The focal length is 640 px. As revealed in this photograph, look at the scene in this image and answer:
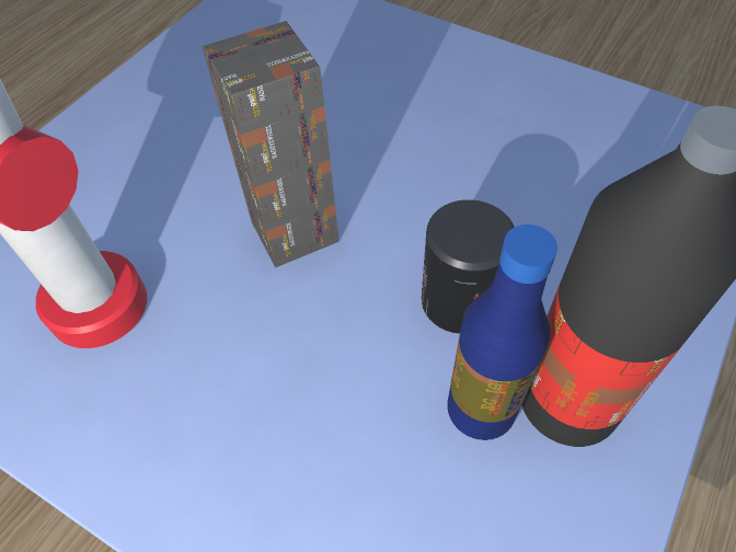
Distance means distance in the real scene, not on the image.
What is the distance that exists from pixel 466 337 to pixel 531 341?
1.76 inches

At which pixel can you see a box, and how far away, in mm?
[277,137], 508 mm

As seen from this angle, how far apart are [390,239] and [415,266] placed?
43 millimetres

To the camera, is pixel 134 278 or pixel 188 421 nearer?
pixel 188 421

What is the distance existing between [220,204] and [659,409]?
47.5 centimetres

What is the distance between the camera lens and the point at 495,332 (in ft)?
1.325

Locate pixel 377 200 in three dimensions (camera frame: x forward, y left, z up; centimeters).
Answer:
(68.3, -1.0, 8.1)

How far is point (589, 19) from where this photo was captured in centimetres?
191.8

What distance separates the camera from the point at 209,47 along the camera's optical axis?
0.491m

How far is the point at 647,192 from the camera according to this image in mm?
325

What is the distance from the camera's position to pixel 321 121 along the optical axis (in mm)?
516

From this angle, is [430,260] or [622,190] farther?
[430,260]

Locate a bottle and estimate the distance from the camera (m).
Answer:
(503, 337), 0.403 m

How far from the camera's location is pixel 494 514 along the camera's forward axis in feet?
1.627

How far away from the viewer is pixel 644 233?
0.328 m

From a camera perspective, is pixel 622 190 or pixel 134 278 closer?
pixel 622 190

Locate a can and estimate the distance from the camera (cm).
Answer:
(460,259), 50.1 cm

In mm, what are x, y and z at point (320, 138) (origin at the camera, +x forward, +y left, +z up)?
(531, 40, 115)

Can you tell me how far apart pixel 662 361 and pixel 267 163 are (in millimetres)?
332

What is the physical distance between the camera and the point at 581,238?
37.6 cm
